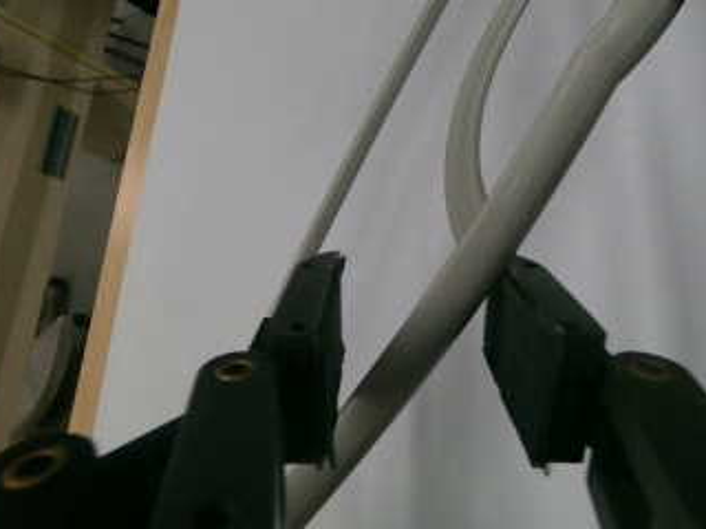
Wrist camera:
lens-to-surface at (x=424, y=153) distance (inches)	10.8
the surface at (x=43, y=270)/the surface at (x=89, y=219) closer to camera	surface at (x=43, y=270)
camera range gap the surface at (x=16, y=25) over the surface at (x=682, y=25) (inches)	45.6
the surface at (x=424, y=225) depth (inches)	10.3
